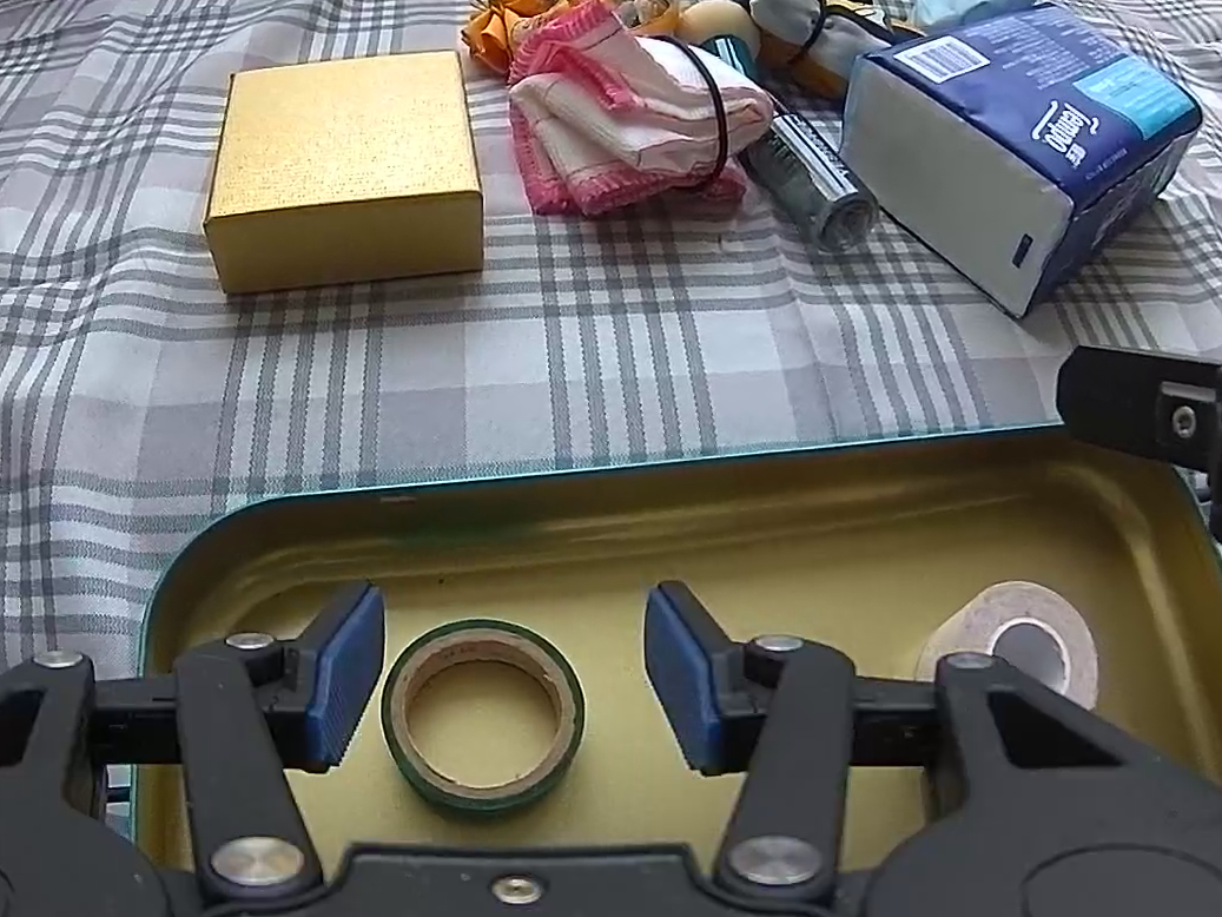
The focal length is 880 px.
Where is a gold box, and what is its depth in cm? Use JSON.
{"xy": [345, 173], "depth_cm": 26.8}
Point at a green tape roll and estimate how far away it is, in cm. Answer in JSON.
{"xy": [463, 641], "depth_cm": 21.2}
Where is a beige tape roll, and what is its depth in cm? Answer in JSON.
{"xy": [1032, 626], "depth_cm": 20.7}
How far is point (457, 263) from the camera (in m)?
0.285
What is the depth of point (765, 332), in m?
0.280
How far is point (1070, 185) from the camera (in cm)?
24.4
